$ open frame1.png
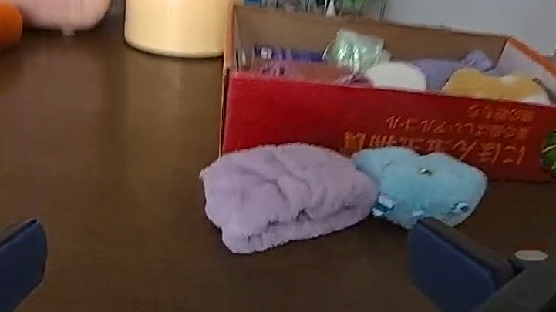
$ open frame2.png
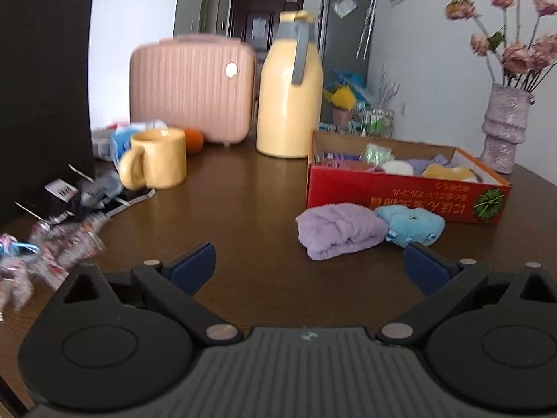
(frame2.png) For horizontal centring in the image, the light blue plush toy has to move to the left.
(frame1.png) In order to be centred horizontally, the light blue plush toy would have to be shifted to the left.
